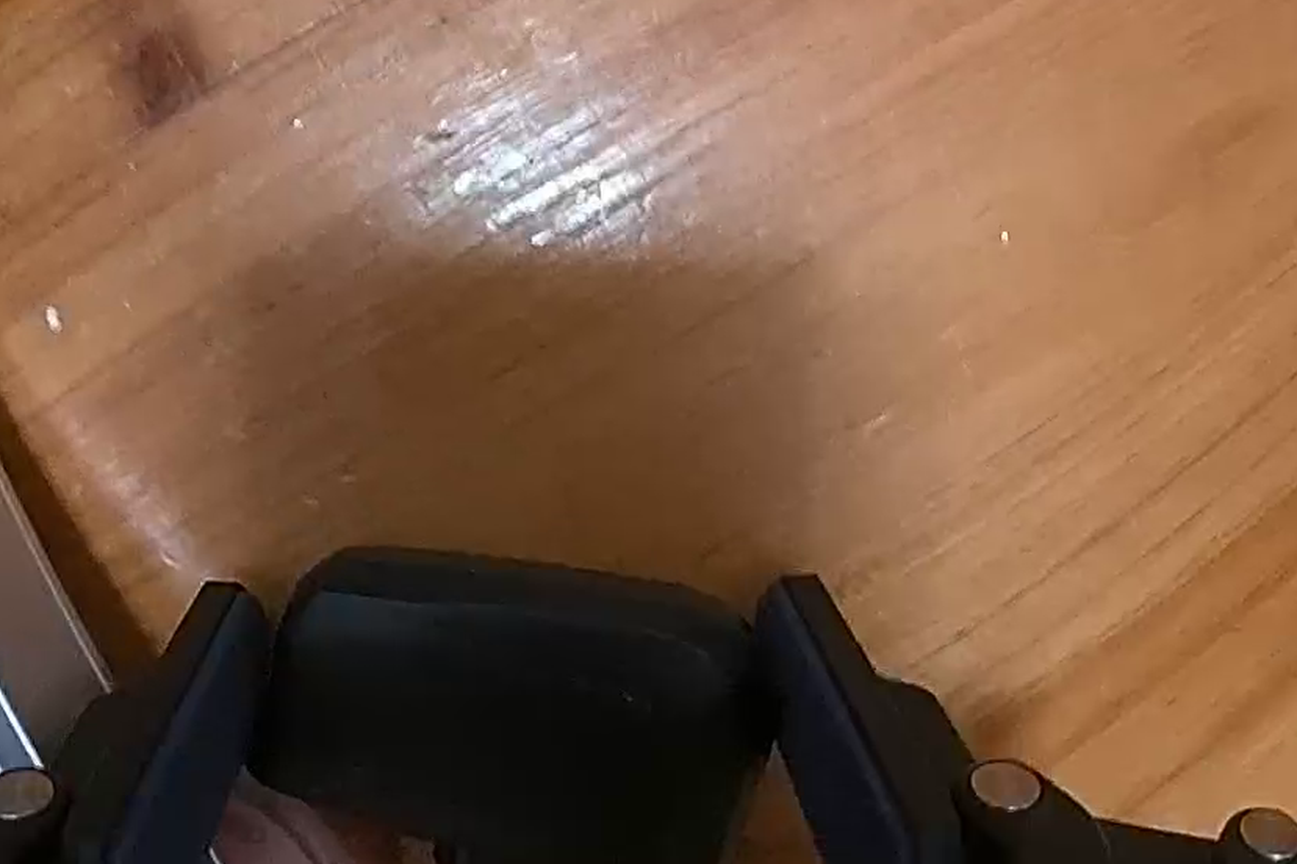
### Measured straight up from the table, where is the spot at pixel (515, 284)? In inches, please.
about 0.0 inches

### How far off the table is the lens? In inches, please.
about 4.4 inches

